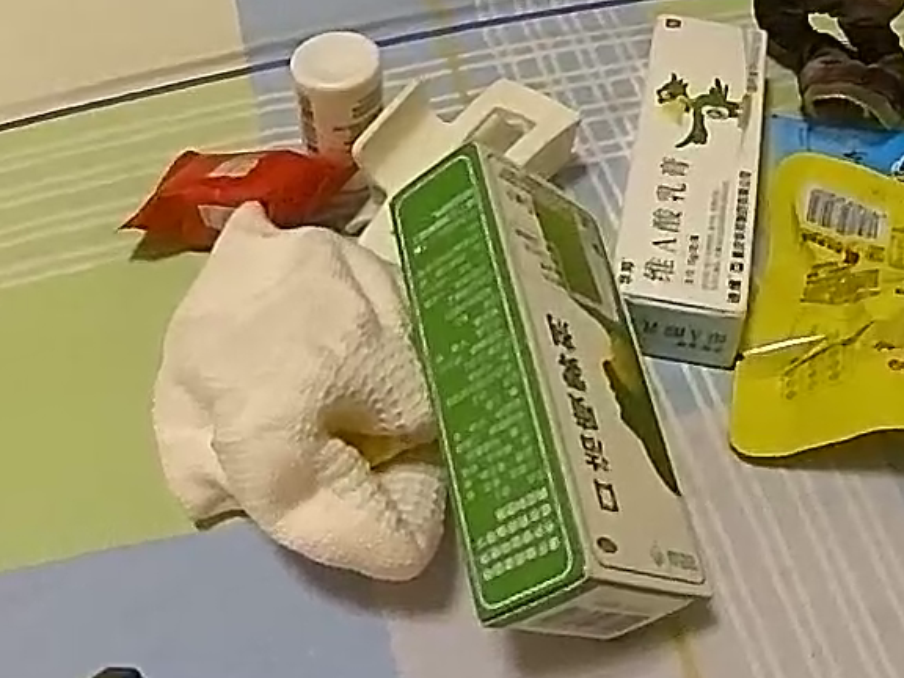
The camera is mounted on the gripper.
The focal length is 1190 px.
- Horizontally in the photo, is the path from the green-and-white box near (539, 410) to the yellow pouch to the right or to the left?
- Right
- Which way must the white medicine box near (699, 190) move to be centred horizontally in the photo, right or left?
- Left
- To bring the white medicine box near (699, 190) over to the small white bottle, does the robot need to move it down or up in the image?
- Up
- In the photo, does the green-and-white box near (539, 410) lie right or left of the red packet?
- Right
